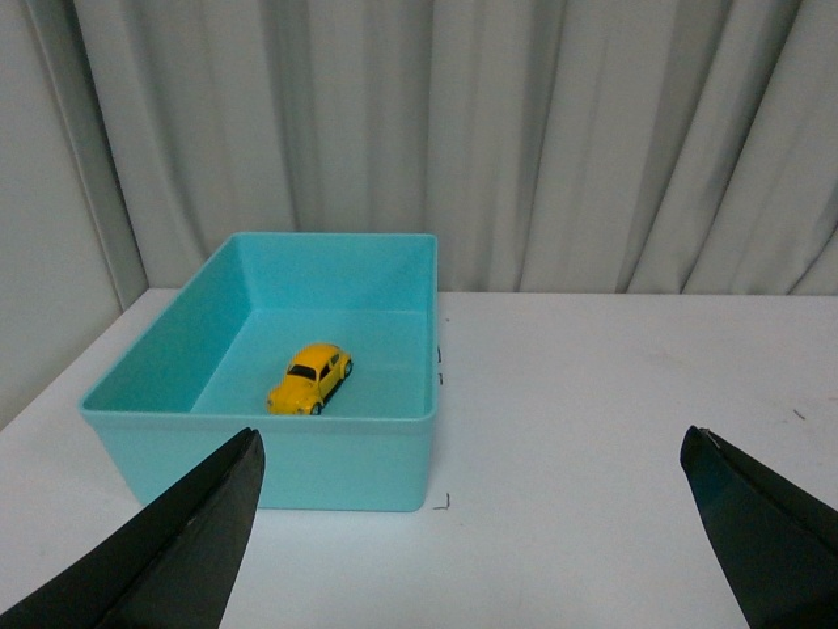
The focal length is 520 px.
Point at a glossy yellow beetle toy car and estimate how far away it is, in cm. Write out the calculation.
Position in the image: (321, 366)
Opposite edges: (287, 368), (329, 396)
Size in the image = √((329 − 287)² + (396 − 368)²) = 50 px
Actual size ≈ 4.5 cm
Distance from the camera = focal length × actual size ÷ size in the image = 520 × 4.5 ÷ 50 = 46.8 cm
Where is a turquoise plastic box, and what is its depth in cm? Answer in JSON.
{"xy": [193, 380], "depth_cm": 49.5}
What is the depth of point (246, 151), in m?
0.550
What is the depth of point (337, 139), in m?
0.549
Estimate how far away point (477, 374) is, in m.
0.554
